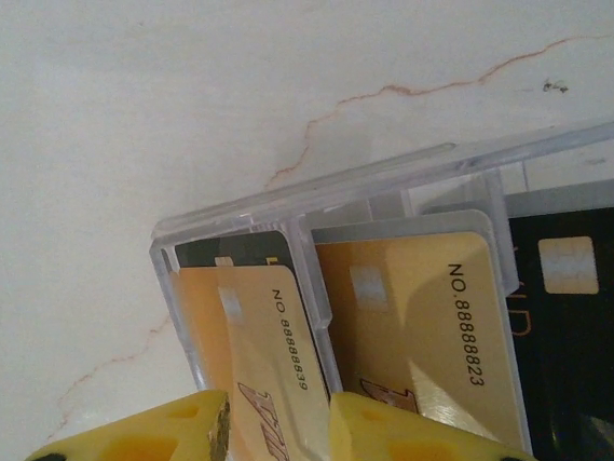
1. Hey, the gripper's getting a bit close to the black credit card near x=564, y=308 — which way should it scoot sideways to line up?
right
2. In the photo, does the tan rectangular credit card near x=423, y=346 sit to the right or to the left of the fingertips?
right
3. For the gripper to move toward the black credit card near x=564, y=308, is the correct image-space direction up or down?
up
